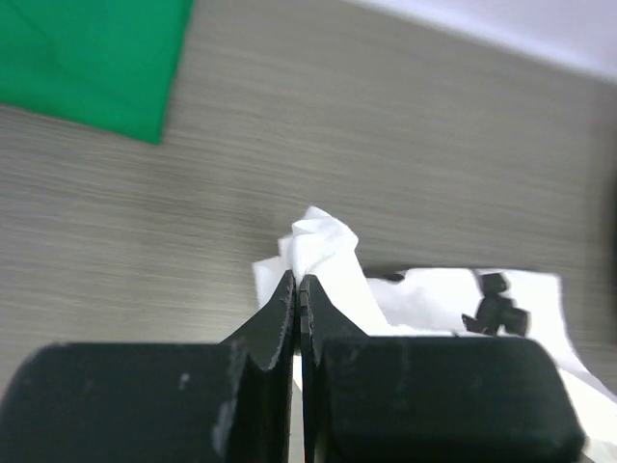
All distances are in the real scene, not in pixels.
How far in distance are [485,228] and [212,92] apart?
1.333 ft

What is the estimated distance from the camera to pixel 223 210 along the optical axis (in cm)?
44.8

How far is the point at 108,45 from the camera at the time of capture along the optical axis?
0.410m

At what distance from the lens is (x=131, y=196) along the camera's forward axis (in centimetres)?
42.7

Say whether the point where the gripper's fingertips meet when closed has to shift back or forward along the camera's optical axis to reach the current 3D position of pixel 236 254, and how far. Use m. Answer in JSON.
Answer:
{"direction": "forward", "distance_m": 0.299}

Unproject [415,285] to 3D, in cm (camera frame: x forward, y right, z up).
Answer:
(49.8, 13.9, -6.9)

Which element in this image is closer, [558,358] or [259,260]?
[259,260]

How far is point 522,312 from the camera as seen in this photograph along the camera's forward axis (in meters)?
0.500

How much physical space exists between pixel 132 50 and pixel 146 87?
0.043m

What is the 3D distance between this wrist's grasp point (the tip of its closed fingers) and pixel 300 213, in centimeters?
32.3

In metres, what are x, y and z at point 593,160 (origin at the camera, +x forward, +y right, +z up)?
(0.583, 0.443, 0.114)

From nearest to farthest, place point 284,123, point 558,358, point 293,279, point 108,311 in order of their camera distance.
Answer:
point 293,279 → point 108,311 → point 284,123 → point 558,358

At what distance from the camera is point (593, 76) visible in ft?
1.962

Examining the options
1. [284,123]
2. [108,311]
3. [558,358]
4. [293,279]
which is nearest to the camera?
[293,279]

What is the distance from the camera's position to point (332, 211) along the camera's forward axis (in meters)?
0.479

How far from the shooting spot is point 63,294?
40.4 cm

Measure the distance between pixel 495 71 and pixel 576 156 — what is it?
18.3cm

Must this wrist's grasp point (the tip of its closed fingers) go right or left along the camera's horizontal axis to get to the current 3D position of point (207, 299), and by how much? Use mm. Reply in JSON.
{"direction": "left", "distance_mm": 114}

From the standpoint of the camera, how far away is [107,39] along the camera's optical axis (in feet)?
1.345

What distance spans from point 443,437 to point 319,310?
0.244 ft

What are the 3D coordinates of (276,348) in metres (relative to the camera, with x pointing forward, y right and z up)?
(0.076, -0.007, -0.023)

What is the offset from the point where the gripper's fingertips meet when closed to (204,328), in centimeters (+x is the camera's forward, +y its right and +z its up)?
(28.5, -11.7, -9.1)

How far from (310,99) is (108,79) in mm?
234

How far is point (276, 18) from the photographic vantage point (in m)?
0.482

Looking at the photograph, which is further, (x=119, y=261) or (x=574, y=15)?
(x=574, y=15)

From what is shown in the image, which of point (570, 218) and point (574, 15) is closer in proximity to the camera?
point (574, 15)
